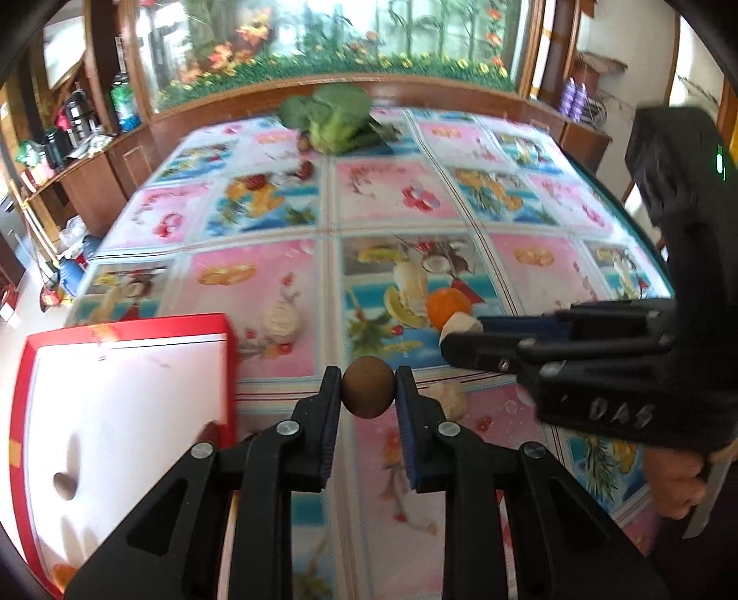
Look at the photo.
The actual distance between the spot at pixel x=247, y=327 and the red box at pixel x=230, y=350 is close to 3.4 centimetres.
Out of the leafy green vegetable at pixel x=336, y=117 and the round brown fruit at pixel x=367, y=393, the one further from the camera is the leafy green vegetable.
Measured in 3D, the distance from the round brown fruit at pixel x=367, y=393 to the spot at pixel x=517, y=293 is 17.4 centimetres.
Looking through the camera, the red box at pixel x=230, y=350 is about 16.2 centimetres away.
